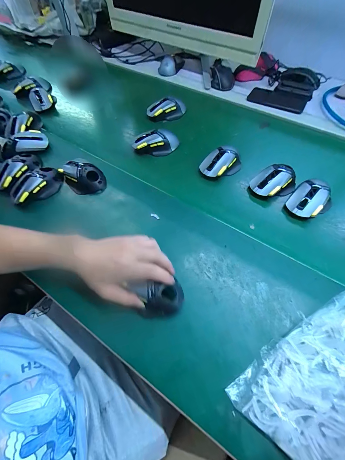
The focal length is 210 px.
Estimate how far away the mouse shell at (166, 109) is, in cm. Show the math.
Edge pixels: (146, 114), (184, 105)
True size ~ 11.6 cm
Size in the image = sqrt((184 - 146)**2 + (114 - 105)**2) = 39 px
Depth = focal length * true size / size in the image = 210 * 11.6 / 39 = 62.5 cm
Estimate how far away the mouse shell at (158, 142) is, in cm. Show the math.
Edge pixels: (133, 148), (178, 139)
True size ~ 12.1 cm
Size in the image = sqrt((178 - 133)**2 + (148 - 139)**2) = 46 px
Depth = focal length * true size / size in the image = 210 * 12.1 / 46 = 55.2 cm
